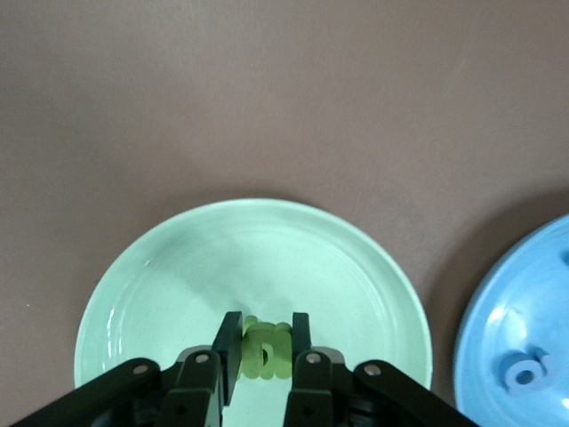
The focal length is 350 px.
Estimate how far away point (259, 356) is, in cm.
15.3
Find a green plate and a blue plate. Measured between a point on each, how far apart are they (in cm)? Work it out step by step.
Green plate: at (268, 258), depth ~ 20.4 cm
Blue plate: at (512, 346), depth ~ 22.0 cm
Offset in the image plane ~ 16.7 cm
Depth offset = 22.0 - 20.4 = 1.6 cm
Distance = sqrt(offset in the image plane**2 + depth offset**2) = sqrt(16.7**2 + 1.6**2) = 16.8 cm
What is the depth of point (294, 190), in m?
0.205
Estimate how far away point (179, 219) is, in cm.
17.5
